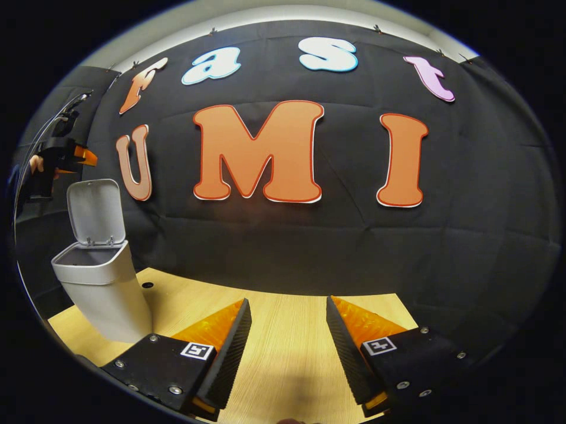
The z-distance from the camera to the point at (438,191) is 38.7 cm.
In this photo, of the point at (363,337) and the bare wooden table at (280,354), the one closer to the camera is the point at (363,337).
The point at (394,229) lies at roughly 43.0 cm from the camera.
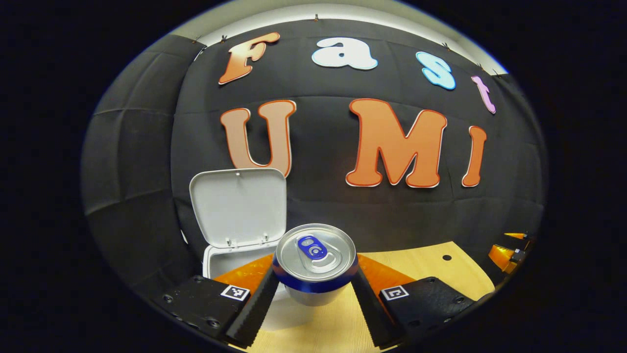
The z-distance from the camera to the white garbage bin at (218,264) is 27.8 cm.
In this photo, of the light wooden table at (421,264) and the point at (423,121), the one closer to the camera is the point at (423,121).
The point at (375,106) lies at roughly 43.1 cm from the camera.
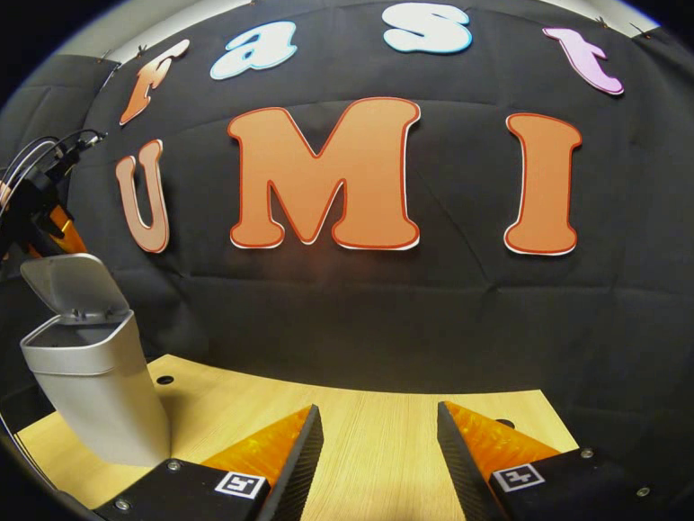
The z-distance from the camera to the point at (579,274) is 38.4 cm.
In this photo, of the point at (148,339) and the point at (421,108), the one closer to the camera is the point at (421,108).
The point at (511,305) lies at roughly 42.5 cm from the camera.
